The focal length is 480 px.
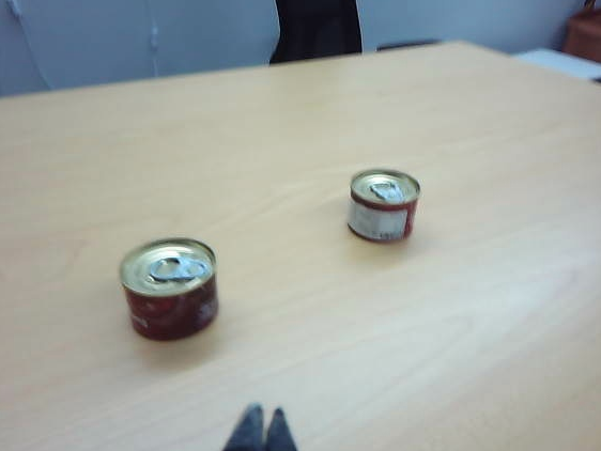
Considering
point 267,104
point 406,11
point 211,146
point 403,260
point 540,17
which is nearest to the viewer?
point 403,260

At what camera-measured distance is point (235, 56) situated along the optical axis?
2044mm

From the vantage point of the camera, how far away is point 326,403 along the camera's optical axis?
0.255m

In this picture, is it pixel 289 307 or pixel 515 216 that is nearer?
pixel 289 307

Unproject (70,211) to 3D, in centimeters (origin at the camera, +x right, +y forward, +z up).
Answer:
(-19.2, 41.2, 1.2)

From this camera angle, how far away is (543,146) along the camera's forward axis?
0.541 metres

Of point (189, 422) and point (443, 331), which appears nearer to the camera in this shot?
point (189, 422)

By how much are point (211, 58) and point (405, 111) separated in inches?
61.33

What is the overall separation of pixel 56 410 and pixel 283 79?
58.7cm

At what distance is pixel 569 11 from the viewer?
8.480 feet

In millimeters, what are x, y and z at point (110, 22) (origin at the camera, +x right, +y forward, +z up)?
(-680, 1782, 727)

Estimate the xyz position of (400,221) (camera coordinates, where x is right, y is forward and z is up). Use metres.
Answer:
(0.077, 0.372, 0.003)

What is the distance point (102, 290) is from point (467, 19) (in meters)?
2.487

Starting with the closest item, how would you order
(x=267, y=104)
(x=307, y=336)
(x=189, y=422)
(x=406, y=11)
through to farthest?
1. (x=189, y=422)
2. (x=307, y=336)
3. (x=267, y=104)
4. (x=406, y=11)

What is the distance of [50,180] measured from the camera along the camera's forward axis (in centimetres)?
45.8

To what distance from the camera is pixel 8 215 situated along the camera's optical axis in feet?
1.332

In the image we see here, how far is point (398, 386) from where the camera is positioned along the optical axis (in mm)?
265

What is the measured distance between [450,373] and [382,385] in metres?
0.041

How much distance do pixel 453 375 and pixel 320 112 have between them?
420 mm

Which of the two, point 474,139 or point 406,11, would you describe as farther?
point 406,11

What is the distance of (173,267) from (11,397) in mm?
105

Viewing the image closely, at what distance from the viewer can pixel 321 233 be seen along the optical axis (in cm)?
38.9

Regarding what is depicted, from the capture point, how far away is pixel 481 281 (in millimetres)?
342
